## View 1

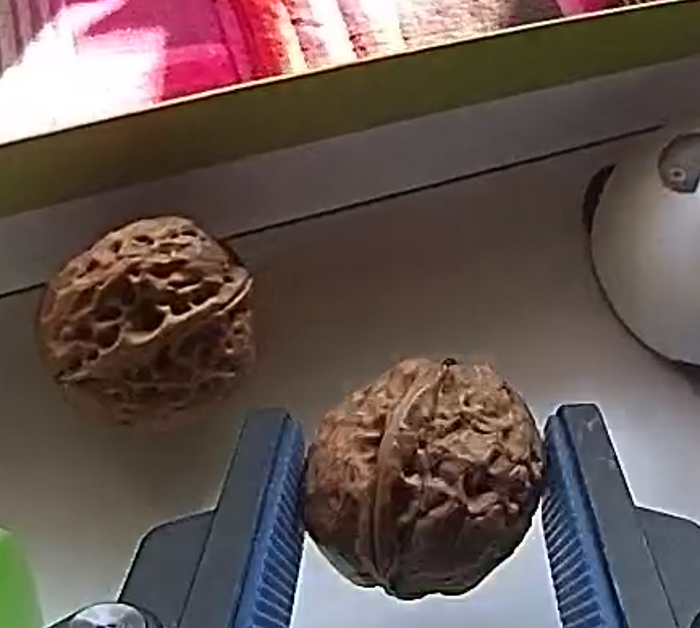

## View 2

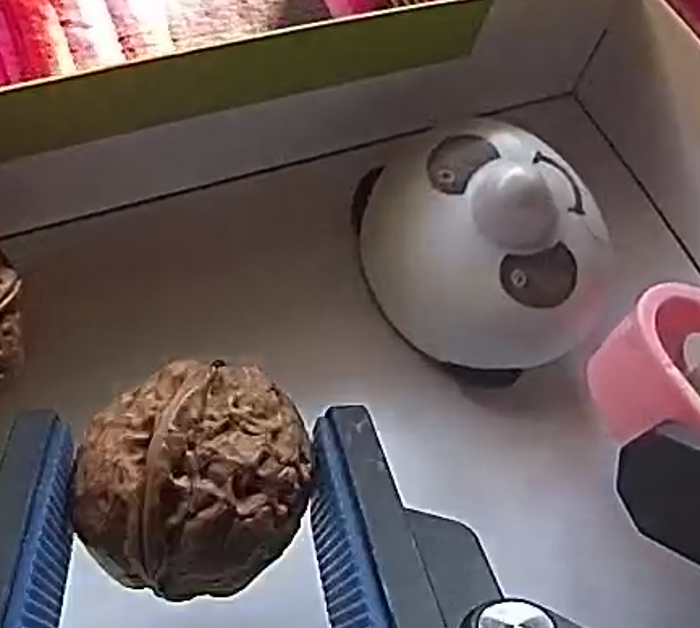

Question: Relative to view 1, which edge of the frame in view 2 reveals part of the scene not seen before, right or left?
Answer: right

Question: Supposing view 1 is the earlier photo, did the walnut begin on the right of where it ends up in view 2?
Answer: yes

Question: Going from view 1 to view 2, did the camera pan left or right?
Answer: right

